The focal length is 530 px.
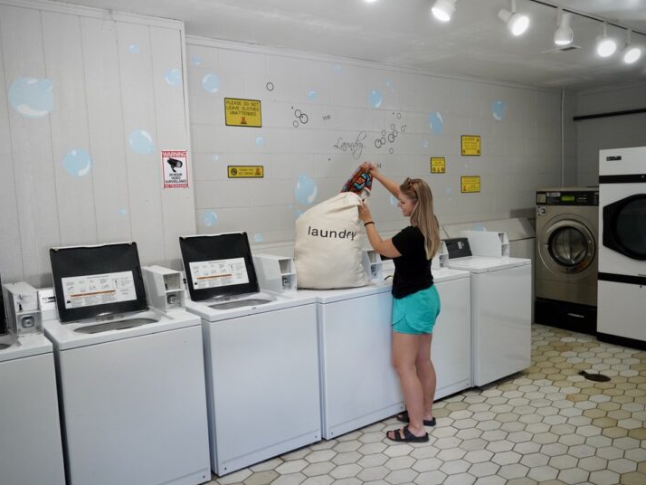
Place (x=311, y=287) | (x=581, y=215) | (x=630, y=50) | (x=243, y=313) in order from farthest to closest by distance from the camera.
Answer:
(x=581, y=215)
(x=630, y=50)
(x=311, y=287)
(x=243, y=313)

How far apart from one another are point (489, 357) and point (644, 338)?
1678 millimetres

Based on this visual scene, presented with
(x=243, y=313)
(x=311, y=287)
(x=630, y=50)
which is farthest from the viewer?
(x=630, y=50)

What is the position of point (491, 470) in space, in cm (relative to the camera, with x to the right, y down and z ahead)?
(87, 118, 272)

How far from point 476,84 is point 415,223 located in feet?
9.18

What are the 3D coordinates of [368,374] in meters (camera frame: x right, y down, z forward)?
(0.28, 0.80, 3.22)

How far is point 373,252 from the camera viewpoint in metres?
3.37

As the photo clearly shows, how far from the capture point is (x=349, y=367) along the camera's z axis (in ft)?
10.3

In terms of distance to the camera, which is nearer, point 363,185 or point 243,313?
point 243,313

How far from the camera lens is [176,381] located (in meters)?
2.55

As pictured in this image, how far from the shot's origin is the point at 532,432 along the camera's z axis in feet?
10.2

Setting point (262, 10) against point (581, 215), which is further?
point (581, 215)

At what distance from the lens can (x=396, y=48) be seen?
399cm

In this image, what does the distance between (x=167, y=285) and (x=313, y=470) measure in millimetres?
1255

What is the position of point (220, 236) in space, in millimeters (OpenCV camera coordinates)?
(-647, -37, 3327)

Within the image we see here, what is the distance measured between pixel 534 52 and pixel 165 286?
3442 mm

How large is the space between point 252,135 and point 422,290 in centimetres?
165

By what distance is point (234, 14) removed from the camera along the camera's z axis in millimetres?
3110

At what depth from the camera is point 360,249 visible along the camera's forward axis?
129 inches

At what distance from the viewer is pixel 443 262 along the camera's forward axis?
395 centimetres

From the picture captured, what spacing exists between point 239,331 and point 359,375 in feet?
2.84

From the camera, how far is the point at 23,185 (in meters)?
2.80

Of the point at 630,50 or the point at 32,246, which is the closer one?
the point at 32,246
